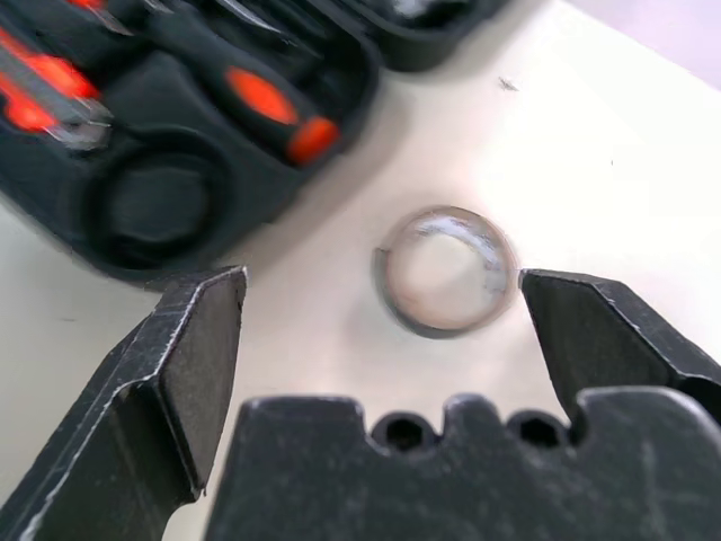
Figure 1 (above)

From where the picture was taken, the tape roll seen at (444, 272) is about 0.16 m away.
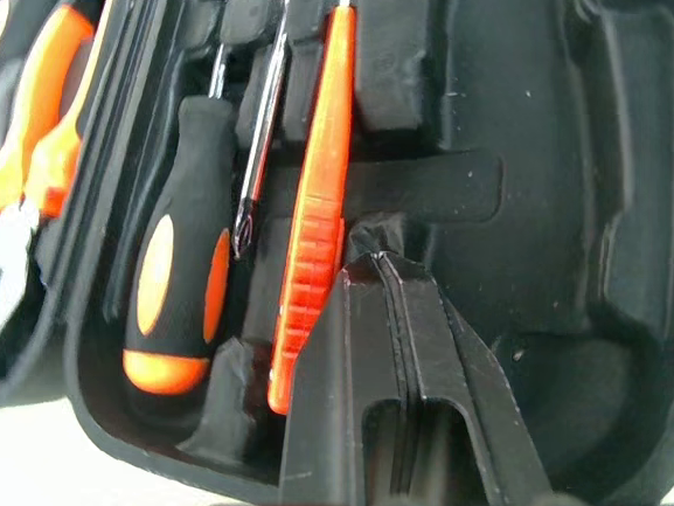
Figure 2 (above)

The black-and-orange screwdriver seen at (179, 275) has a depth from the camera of 0.12 m.
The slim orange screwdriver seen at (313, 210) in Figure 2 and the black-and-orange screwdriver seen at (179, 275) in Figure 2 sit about 0.04 m from each other.
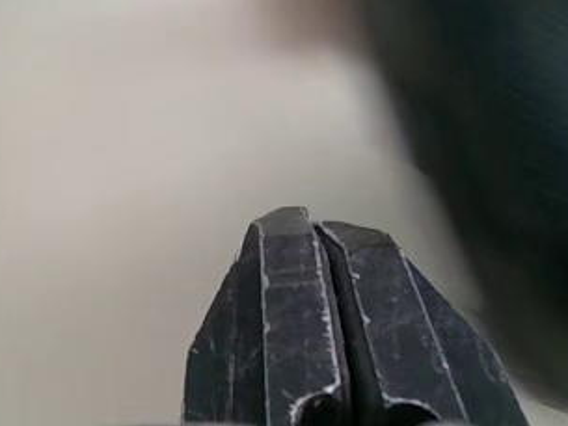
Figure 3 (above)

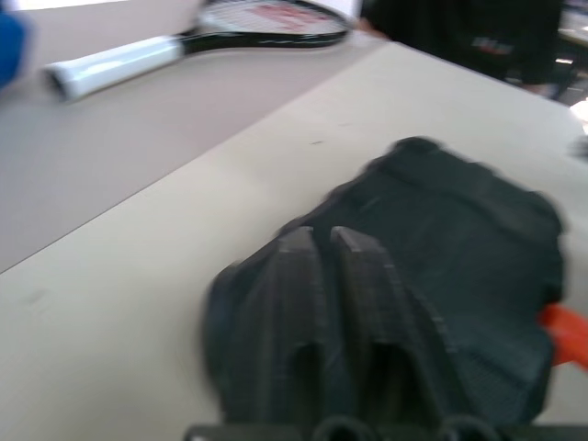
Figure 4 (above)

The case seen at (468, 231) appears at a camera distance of 0.21 m.
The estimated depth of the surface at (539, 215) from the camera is 0.23 m.
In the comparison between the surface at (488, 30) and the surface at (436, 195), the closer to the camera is the surface at (436, 195).
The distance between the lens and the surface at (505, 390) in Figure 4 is 0.14 m.
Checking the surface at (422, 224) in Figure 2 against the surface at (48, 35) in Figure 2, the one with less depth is the surface at (422, 224) in Figure 2.
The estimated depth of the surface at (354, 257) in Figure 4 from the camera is 0.08 m.
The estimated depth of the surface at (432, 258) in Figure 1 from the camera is 0.16 m.
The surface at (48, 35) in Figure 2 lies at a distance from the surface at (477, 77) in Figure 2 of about 0.17 m.
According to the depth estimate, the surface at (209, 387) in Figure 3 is 0.07 m from the camera.
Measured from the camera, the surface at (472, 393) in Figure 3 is 0.07 m away.
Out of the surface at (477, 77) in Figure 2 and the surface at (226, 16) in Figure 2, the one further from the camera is the surface at (226, 16) in Figure 2.
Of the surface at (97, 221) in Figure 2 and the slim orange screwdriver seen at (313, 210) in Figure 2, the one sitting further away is the surface at (97, 221) in Figure 2.
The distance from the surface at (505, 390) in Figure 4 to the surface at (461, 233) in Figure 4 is 0.09 m.
